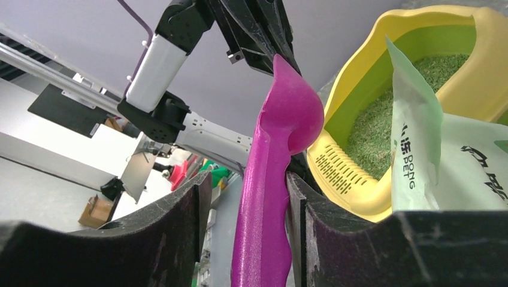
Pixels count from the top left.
Is the separation between the scoop handle seen at (x=262, y=244) and the tool tip below 3 cm?
No
Is the separation between the bag seen at (x=448, y=146) and the tool tip below 47 cm?
Yes
